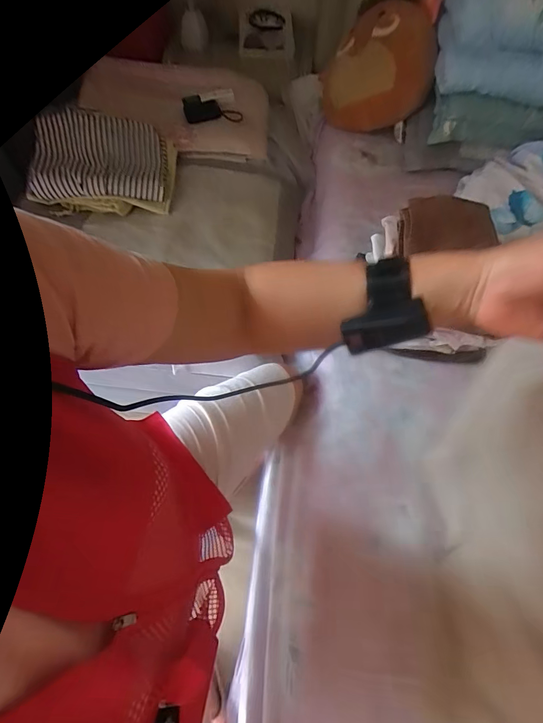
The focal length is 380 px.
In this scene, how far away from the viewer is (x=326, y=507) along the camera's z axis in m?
0.689

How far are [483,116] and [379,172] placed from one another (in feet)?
0.911

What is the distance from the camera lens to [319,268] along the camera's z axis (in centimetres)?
35.8

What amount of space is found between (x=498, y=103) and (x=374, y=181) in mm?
336

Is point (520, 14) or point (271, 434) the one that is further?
point (520, 14)

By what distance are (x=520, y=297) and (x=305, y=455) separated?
52.1cm

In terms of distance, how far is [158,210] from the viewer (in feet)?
3.303

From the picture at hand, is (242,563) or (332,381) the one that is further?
(242,563)

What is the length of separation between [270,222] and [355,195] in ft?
1.156

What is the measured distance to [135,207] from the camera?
0.988 metres

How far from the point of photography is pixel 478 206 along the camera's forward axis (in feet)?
2.516

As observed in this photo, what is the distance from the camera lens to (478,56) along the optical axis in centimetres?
88.3

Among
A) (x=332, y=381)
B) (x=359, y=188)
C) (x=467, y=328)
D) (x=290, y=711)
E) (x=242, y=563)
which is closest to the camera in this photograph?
(x=290, y=711)

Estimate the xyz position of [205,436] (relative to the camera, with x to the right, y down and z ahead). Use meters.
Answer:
(-0.112, 0.127, 0.642)

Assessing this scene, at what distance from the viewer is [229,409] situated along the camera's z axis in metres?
0.679

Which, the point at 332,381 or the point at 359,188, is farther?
the point at 359,188

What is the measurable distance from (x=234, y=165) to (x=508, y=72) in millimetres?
723

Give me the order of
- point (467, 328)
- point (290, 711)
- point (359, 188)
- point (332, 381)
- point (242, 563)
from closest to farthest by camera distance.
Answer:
point (290, 711), point (467, 328), point (332, 381), point (242, 563), point (359, 188)

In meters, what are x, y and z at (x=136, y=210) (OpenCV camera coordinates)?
(-0.354, -0.396, 0.995)

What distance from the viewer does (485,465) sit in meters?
0.576

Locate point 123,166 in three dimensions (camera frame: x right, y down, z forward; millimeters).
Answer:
(-407, -538, 1045)

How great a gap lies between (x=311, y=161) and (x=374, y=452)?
3.189ft

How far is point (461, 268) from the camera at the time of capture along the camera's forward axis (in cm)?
31.0
